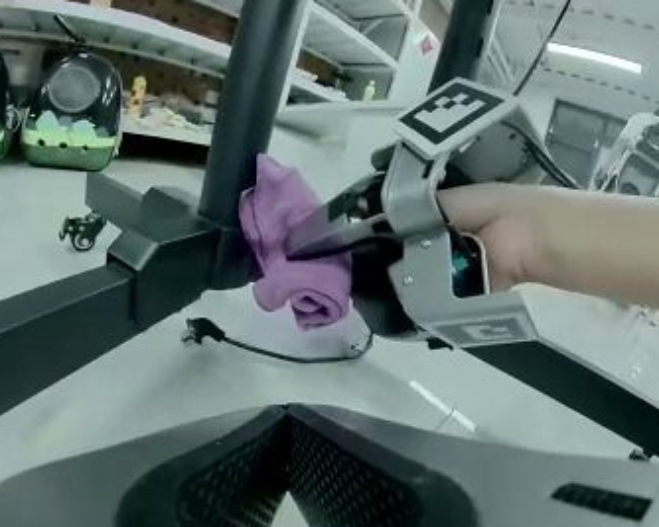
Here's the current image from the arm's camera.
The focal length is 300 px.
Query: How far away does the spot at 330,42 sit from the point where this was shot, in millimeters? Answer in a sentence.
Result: Seen from the camera, the spot at 330,42 lies at a depth of 1847 mm.
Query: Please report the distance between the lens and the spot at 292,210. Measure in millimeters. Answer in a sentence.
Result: Relative to the camera, the spot at 292,210 sits at a depth of 256 mm.
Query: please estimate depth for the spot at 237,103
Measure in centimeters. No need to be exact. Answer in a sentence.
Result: The depth of the spot at 237,103 is 21 cm.
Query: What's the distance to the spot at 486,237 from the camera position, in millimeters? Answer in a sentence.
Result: The distance between the lens and the spot at 486,237 is 160 mm.
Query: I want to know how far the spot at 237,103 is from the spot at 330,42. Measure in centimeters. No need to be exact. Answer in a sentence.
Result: From the spot at 237,103 to the spot at 330,42 it is 219 cm.
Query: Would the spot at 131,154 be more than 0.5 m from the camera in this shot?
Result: Yep
